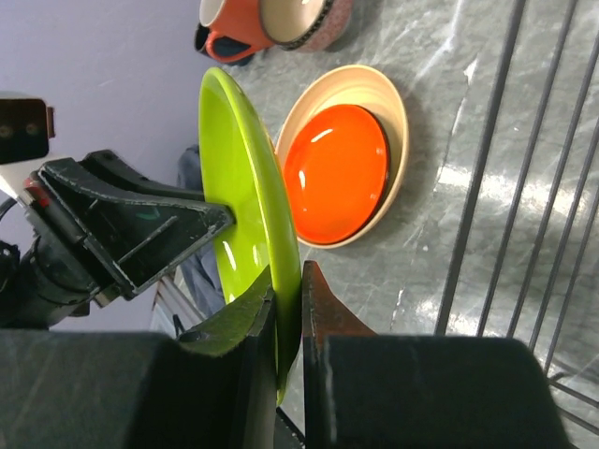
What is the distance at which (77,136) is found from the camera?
622 millimetres

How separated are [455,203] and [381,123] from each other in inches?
4.18

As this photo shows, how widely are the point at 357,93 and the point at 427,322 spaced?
0.247 m

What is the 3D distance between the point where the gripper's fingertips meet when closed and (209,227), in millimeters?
91

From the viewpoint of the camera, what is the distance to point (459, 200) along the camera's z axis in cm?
31.3

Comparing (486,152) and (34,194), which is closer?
(34,194)

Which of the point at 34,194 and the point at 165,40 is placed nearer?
the point at 34,194

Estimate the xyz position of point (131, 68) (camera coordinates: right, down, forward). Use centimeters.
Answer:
(-30.8, -27.1, 64.2)

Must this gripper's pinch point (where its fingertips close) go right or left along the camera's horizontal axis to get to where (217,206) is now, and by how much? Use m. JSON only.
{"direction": "left", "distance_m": 0.048}

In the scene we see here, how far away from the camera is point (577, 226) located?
0.813ft

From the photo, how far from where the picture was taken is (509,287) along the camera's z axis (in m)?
0.276

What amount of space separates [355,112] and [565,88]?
179mm

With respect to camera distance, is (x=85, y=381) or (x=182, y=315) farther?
(x=182, y=315)

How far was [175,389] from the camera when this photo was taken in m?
0.037

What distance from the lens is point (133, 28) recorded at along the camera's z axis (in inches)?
24.68

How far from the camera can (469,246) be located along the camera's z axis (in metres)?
0.302

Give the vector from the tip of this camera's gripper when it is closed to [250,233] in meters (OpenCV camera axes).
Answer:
(-0.027, -0.012, 0.063)

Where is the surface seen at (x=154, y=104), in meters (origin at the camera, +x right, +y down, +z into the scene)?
(-0.282, -0.220, 0.681)

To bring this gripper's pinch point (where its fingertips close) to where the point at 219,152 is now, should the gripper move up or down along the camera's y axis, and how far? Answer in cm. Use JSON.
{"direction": "up", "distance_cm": 5.9}

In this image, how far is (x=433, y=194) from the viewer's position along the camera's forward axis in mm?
332

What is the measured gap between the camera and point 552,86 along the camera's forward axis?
269mm

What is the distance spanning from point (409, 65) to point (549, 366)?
28.8 centimetres

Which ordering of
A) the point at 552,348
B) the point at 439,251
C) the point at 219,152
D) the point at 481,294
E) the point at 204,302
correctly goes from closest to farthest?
1. the point at 219,152
2. the point at 552,348
3. the point at 481,294
4. the point at 439,251
5. the point at 204,302

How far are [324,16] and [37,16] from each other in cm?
46.8

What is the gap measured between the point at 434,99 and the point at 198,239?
0.252 meters

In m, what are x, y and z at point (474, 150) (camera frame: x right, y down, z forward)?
(0.141, -0.061, 0.308)

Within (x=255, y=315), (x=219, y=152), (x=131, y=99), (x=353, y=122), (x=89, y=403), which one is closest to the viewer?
(x=89, y=403)
